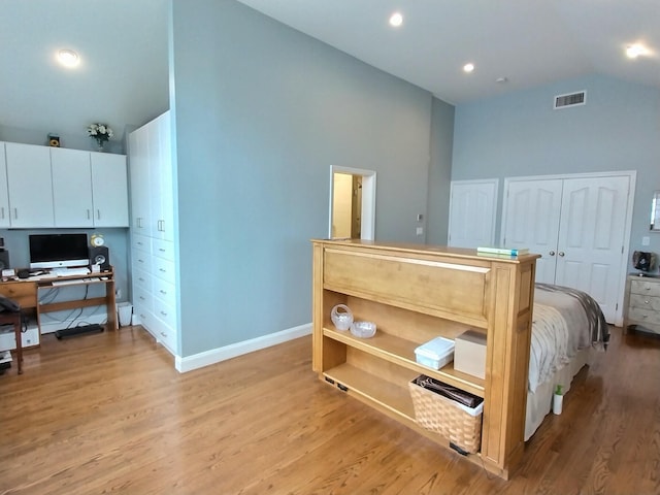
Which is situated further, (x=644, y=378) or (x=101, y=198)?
(x=101, y=198)

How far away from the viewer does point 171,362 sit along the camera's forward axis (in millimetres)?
3311

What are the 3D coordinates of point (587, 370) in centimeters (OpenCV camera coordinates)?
(251, 120, 329)

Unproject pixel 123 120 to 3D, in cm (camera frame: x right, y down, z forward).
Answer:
(-262, -161, 426)

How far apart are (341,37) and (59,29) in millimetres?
2774

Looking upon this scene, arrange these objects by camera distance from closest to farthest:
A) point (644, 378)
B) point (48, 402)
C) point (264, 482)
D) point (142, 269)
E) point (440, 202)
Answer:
point (264, 482)
point (48, 402)
point (644, 378)
point (142, 269)
point (440, 202)

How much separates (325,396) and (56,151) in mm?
3976

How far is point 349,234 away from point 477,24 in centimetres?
368

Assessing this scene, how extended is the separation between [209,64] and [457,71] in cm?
336

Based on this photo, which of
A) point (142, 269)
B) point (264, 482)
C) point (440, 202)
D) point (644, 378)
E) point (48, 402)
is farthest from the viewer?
point (440, 202)

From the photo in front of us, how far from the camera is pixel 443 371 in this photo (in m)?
2.09

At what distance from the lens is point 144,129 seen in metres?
3.70

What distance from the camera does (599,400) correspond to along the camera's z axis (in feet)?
9.04

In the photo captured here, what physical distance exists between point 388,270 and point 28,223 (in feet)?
13.1

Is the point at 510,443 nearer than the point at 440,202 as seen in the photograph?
Yes

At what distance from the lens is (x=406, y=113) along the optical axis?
509 centimetres

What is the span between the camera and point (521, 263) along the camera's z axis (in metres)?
1.76

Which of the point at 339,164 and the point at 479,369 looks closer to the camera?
the point at 479,369

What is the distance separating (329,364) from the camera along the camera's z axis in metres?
2.98

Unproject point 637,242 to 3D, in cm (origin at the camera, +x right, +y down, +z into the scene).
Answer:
(405, -6, 443)

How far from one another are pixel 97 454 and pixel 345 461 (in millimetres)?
1525

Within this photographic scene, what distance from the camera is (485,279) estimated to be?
73.7 inches

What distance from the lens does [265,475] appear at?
6.31ft
